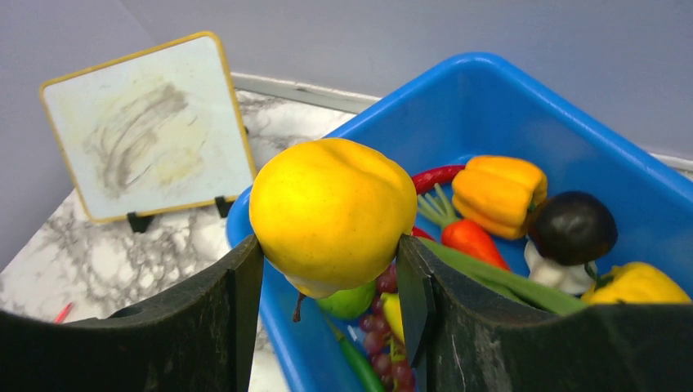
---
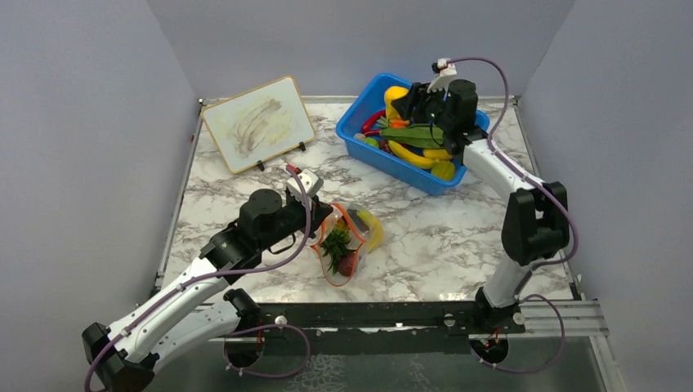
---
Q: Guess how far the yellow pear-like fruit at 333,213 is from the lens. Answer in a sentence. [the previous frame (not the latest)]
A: The yellow pear-like fruit at 333,213 sits 12.5 cm from the camera.
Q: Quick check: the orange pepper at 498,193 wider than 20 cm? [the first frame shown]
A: nope
